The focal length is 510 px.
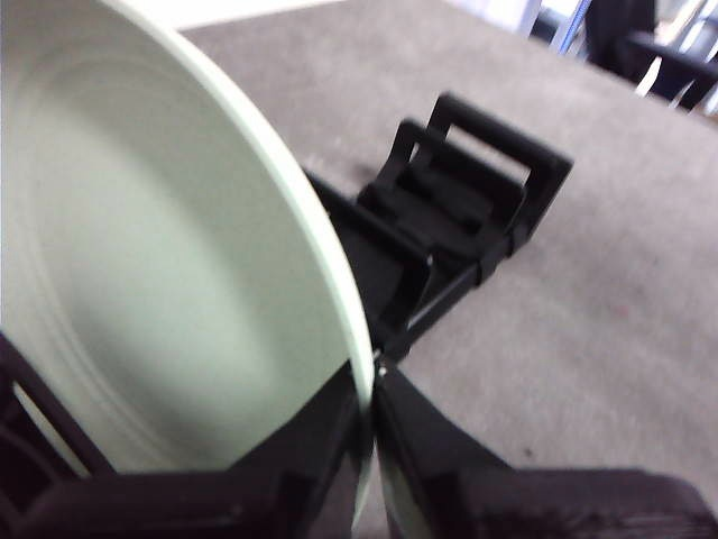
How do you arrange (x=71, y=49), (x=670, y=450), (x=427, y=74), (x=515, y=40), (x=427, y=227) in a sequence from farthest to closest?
1. (x=515, y=40)
2. (x=427, y=74)
3. (x=427, y=227)
4. (x=670, y=450)
5. (x=71, y=49)

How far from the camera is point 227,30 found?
0.595m

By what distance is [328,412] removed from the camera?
99mm

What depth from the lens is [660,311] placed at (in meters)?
0.396

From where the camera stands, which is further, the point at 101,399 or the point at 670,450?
the point at 670,450

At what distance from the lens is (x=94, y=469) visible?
7.07 inches

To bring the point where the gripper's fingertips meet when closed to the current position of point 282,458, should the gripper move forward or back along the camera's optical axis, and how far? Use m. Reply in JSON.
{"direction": "back", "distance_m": 0.050}

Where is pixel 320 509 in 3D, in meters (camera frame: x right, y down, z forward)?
(-0.007, 0.036, 0.077)

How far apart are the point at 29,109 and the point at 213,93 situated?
0.298 feet

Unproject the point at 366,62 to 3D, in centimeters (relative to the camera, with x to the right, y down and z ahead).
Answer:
(-0.2, -24.8, 60.9)

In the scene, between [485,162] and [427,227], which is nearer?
[485,162]

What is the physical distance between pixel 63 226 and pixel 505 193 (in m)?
0.271

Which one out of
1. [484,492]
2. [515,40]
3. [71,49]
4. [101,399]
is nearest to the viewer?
[484,492]

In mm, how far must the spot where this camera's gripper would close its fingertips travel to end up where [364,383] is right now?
23

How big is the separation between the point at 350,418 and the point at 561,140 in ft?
1.775

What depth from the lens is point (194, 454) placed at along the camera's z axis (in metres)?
0.176

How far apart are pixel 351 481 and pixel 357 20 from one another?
701 mm

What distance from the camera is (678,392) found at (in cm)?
34.1

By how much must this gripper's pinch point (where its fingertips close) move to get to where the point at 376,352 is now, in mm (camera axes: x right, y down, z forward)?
(5, 20, 159)

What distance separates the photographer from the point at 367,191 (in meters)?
0.397

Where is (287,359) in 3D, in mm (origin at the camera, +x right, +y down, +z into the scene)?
(-23, 26, 145)

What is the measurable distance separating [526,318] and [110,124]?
0.981 feet

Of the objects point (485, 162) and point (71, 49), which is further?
point (485, 162)

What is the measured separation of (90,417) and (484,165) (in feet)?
0.903

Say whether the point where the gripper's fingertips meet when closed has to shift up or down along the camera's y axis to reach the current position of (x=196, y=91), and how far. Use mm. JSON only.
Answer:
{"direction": "up", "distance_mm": 69}

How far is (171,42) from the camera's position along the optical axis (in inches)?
3.56

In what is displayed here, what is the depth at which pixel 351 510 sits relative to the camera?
0.111 meters
